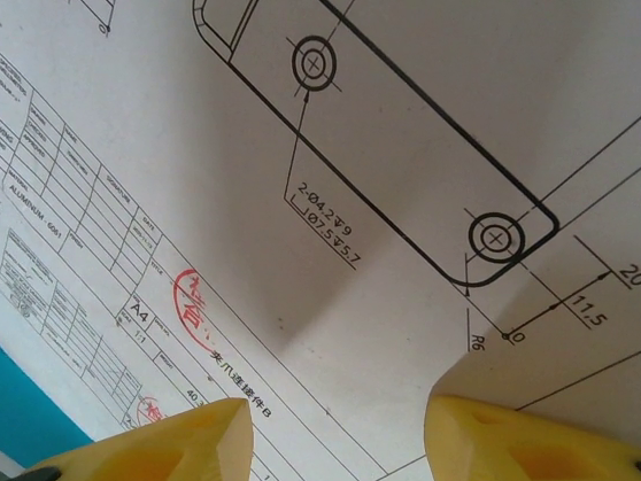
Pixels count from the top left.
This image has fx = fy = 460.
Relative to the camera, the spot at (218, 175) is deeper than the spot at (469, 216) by 2.4 cm.
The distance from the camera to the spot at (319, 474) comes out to 11.2 cm.
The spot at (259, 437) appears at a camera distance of 12.0 cm.
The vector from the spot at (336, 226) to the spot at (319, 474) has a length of 6.8 cm.
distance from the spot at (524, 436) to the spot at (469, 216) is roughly 3.6 cm
